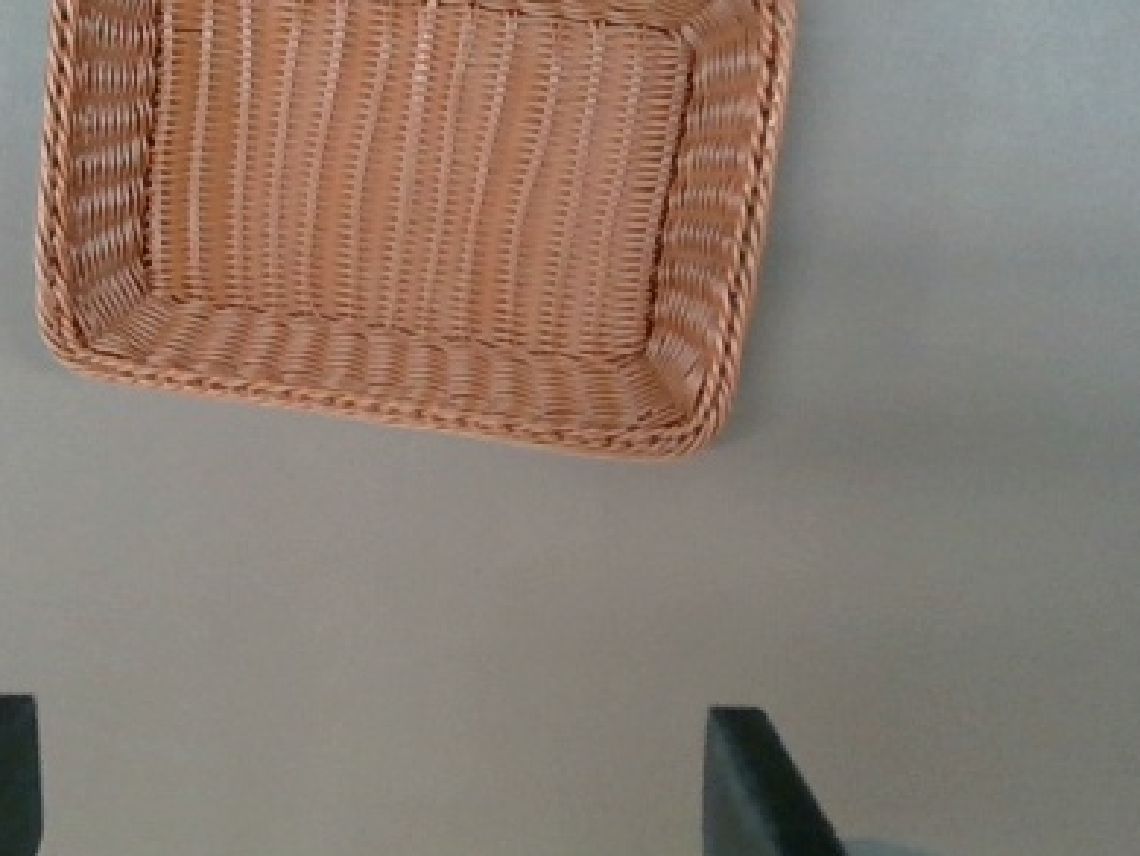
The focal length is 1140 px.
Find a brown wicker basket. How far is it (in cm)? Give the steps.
Pixel: (399, 159)
Edges: (48, 109), (763, 212)
Span in the image = √((763 − 48)² + (212 − 109)²) = 722 px
Actual span ≈ 34.2 cm
Depth = focal length × actual span / span in the image = 1140 × 34.2 / 722 = 54.0 cm
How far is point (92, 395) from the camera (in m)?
0.625
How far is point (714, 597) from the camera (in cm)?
63.2
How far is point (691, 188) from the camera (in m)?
0.572
